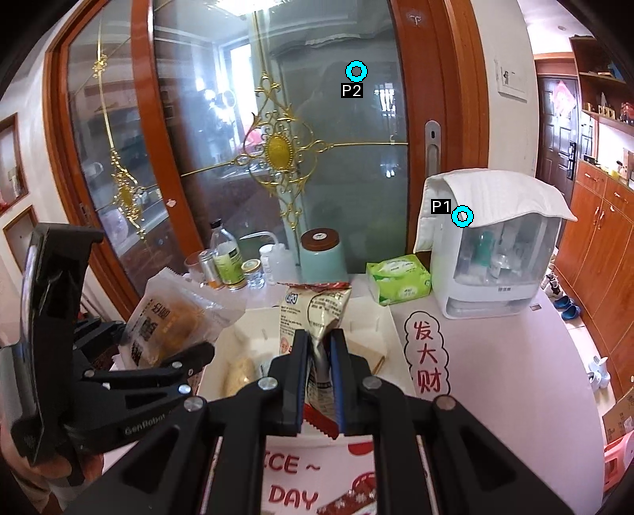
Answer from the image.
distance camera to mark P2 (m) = 0.371
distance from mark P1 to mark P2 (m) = 0.370
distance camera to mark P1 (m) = 0.303
